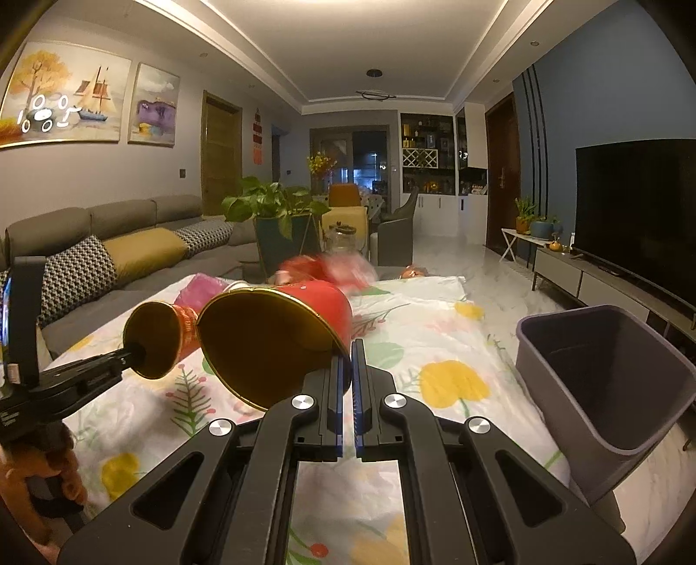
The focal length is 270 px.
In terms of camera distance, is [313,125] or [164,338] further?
[313,125]

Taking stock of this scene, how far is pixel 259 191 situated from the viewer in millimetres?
604

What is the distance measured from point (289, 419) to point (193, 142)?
3.027 meters

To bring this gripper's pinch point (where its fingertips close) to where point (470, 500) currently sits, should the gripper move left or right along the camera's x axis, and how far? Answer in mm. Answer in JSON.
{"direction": "right", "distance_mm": 32}

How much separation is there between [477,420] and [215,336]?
0.124m

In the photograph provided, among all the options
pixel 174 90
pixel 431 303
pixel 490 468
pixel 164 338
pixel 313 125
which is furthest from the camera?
pixel 313 125

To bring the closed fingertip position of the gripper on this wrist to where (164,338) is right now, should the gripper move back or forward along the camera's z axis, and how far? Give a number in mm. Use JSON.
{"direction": "forward", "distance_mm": 75}

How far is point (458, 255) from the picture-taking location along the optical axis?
3.264 metres

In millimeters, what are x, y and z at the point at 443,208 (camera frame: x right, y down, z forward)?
(1738, -1393, 4501)

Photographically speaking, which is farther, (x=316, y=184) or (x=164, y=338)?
(x=316, y=184)

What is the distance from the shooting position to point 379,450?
6.7 cm

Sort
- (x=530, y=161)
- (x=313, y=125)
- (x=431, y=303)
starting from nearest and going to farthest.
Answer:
(x=431, y=303), (x=530, y=161), (x=313, y=125)

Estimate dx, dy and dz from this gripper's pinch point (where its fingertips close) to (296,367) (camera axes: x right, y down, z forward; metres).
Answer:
(-0.029, 0.009, 0.014)

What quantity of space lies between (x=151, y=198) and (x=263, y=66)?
90.66 inches

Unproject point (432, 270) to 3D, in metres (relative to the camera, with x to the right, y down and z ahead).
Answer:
(0.873, -0.155, 2.654)

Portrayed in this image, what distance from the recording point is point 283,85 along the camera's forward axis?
10.395 ft

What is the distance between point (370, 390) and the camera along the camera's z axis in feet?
0.296

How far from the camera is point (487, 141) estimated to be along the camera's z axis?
11.367 feet

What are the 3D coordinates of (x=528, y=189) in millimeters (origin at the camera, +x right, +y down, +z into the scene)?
(2114, -1122, 2466)

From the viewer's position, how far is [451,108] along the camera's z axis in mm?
3840

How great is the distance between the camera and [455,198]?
4.390 metres

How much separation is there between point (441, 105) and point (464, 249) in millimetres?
2772

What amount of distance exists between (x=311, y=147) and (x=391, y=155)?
1.518 metres

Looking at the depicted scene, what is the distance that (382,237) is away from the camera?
2.061 metres

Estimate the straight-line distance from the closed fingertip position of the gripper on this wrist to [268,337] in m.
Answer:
0.049

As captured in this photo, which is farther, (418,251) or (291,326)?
(418,251)

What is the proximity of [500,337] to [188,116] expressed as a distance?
3246 millimetres
